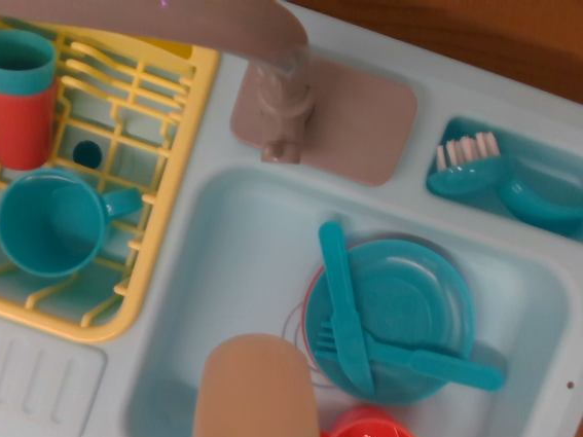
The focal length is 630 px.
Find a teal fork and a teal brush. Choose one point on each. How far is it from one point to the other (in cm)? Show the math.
Teal fork: pixel (342, 308), depth ~ 37.4 cm
Teal brush: pixel (501, 175), depth ~ 31.0 cm
Offset across the image ~ 9.9 cm
Depth offset = 37.4 - 31.0 = 6.4 cm
Distance = sqrt(offset across the image**2 + depth offset**2) = sqrt(9.9**2 + 6.4**2) = 11.8 cm
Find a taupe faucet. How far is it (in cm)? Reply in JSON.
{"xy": [280, 98], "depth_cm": 25.4}
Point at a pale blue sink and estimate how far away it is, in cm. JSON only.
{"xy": [223, 237], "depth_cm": 38.7}
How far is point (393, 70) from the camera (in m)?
0.314
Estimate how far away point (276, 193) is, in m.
0.383
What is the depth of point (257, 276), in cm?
39.0
